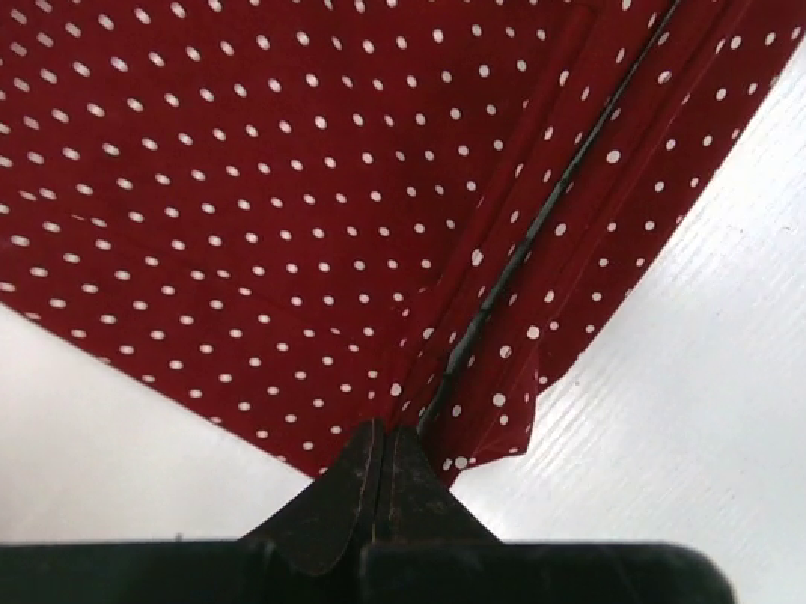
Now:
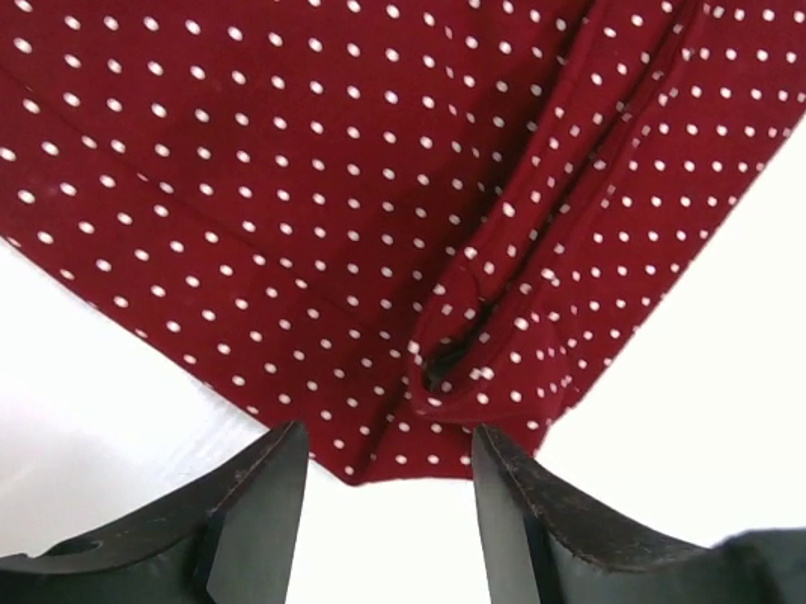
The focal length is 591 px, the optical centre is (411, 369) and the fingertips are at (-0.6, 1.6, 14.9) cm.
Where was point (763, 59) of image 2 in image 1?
out of view
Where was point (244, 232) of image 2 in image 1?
[181, 253]
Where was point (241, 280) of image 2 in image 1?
[190, 299]
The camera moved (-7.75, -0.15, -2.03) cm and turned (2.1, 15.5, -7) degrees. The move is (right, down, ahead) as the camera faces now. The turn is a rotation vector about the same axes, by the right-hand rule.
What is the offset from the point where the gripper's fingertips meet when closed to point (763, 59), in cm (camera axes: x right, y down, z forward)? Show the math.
Same point in image 1: out of view, so can't triangulate
Depth ≈ 22.3 cm
Right of the camera ≈ 13.5 cm
Down from the camera ≈ -11.9 cm
Offset = (right, down, depth) − fingertips = (13.5, -11.9, 22.3) − (-0.6, 1.6, 14.9) = (14.1, -13.5, 7.4) cm
Between the fingers? no
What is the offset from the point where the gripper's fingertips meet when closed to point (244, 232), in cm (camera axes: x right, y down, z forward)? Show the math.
Same point in image 1: (181, 253)
Lens distortion: small
With the camera's turn undone = (181, 253) rotated by (-2.1, -15.5, 7) degrees = (-9, 217)
Disparity in x = -9 − 244 = -253 px
Pixels from centre = -9 − 411 = -420 px
Depth = (focal length × move right − pixels from centre × move ahead) / disparity = (591 × (-7.75) − (-420) × (-2.03)) / (-253) = (-4580.25 − 852.6) / (-253) = -5432.85 / (-253) = 21.5 cm
Right of the camera = (x − centre x) × depth / focal length = (244 − 411) × 21.5 / 591 = -6.1 cm
Down from the camera = (y − centre y) × depth / focal length = (232 − 369) × 21.5 / 591 = -5.0 cm
Offset = (right, down, depth) − fingertips = (-6.1, -5.0, 21.5) − (-0.6, 1.6, 14.9) = (-5.5, -6.6, 6.6) cm
Between the fingers? no
